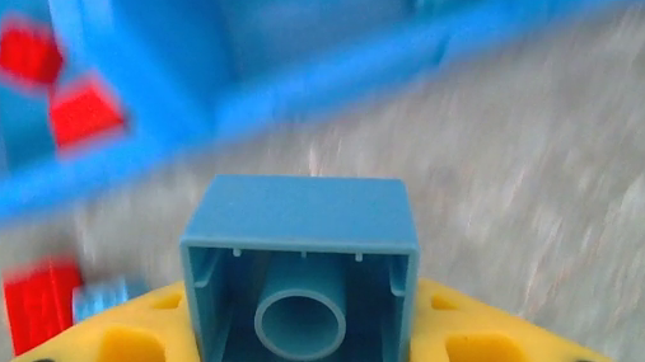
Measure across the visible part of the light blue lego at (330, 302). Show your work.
Physical size ~ 3.0 cm
Opposite edges: (188, 302), (412, 302)
Size in pixels = 412 - 188 = 224 px
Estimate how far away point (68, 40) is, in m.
0.17
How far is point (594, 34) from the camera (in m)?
0.23
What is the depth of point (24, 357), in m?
0.06
